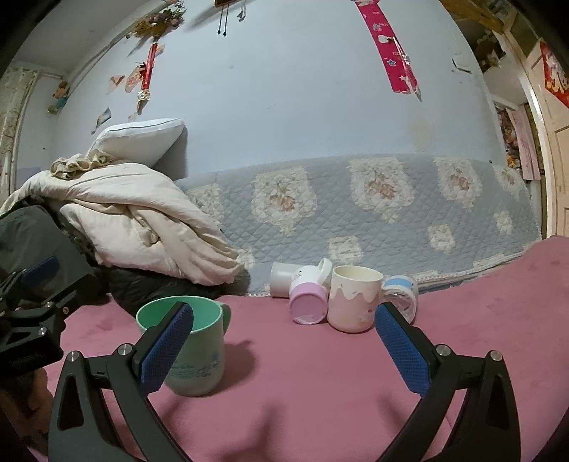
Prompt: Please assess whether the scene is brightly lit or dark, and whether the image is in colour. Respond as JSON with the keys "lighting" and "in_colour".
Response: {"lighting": "bright", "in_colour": true}

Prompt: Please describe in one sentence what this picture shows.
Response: A gripper is positioned over a pink surface holding several cups, with piled bedding and a floral quilted panel behind them.

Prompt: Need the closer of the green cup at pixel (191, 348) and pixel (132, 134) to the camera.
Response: The green cup at pixel (191, 348).

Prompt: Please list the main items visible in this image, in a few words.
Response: Cups, bedding, pillow, quilted panel, wall decorations, gripper

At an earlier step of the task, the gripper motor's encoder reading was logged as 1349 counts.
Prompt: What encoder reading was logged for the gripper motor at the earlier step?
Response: The logged encoder reading was 1349 counts.

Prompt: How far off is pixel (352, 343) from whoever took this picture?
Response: Approx. 283 mm.

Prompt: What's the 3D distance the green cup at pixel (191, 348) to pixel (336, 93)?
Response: Approx. 821 mm.

